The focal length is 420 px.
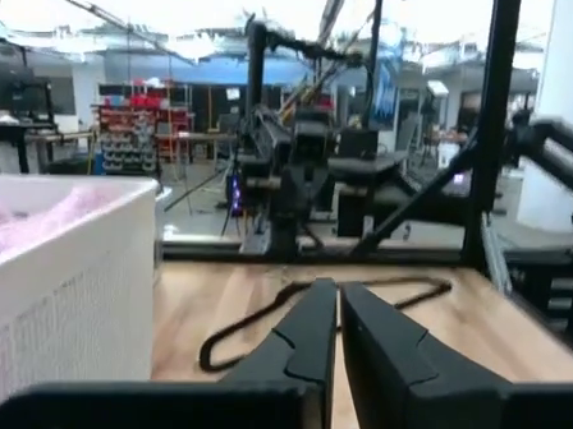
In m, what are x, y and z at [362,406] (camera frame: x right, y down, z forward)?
(0.015, 0.039, 0.082)

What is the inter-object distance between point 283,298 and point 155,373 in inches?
9.26

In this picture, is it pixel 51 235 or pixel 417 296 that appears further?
pixel 417 296

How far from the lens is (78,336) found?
0.703ft

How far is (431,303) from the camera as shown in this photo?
0.638 meters

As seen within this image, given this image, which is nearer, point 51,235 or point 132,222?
point 51,235

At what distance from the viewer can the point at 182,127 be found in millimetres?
4132

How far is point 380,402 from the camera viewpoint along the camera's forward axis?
2.80 inches

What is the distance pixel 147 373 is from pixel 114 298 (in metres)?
0.114

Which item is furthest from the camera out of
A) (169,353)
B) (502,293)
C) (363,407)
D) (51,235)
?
(502,293)

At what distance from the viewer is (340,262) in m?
0.790

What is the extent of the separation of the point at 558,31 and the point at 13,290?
391.0 centimetres

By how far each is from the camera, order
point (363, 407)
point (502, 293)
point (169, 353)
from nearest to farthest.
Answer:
point (363, 407), point (169, 353), point (502, 293)

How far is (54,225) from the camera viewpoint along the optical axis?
8.15 inches

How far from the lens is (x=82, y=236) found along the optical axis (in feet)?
0.686

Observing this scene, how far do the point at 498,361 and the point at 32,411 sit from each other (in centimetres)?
55.6

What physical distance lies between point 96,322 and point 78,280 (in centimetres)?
3.7

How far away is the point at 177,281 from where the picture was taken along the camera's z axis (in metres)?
0.686

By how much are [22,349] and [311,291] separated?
0.140m

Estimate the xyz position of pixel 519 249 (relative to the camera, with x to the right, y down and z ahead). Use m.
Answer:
(0.469, 0.071, 0.812)

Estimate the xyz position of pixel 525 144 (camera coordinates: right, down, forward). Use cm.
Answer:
(44.7, -13.1, 76.1)

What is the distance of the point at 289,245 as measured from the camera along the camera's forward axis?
0.769 meters

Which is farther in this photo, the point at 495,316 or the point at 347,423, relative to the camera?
the point at 495,316
